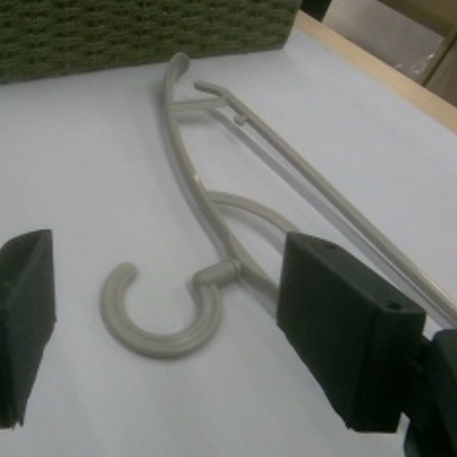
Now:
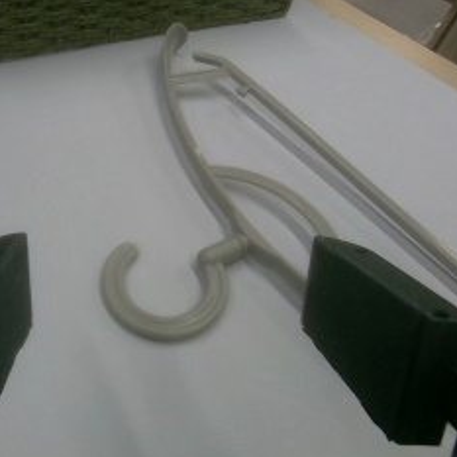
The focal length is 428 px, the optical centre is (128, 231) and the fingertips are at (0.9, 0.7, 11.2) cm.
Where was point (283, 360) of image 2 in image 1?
[271, 379]
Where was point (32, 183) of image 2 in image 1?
[37, 201]
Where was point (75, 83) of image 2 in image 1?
[80, 106]
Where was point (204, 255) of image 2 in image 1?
[200, 277]
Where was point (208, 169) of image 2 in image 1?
[206, 195]
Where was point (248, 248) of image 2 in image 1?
[240, 271]
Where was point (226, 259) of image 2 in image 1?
[220, 282]
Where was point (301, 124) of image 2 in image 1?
[294, 154]
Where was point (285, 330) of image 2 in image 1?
[273, 350]
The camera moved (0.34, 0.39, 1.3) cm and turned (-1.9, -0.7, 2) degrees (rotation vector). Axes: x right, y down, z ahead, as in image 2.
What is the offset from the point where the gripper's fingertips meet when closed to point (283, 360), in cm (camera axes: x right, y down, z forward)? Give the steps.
Match in image 1: (271, 379)
Lens distortion: small
Without the rotation = (271, 379) rotated by (1.9, 0.7, -2) degrees = (280, 359)
Disparity in x = 280 − 283 = -3 px, too small to triangulate
Depth ≈ 20.2 cm
Right of the camera = (x − centre x) × depth / focal length = (283 − 128) × 20.2 / 428 = 7.3 cm
Down from the camera = (y − centre y) × depth / focal length = (360 − 231) × 20.2 / 428 = 6.1 cm
From the fingertips = (right, down, depth) − fingertips = (7.3, 6.1, 20.2) − (0.9, 0.7, 11.2) = (6.4, 5.4, 9.0) cm
Between the fingers? no
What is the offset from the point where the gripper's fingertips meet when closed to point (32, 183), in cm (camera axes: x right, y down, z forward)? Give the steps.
Match in image 1: (37, 201)
Lens distortion: small
Without the rotation = (37, 201) rotated by (1.9, 0.7, -2) degrees = (41, 190)
Disparity in x = 41 − 32 = 9 px, too small to triangulate
Depth ≈ 26.7 cm
Right of the camera = (x − centre x) × depth / focal length = (32 − 128) × 26.7 / 428 = -6.0 cm
Down from the camera = (y − centre y) × depth / focal length = (183 − 231) × 26.7 / 428 = -3.0 cm
From the fingertips = (right, down, depth) − fingertips = (-6.0, -3.0, 26.7) − (0.9, 0.7, 11.2) = (-6.9, -3.7, 15.5) cm
Between the fingers? no
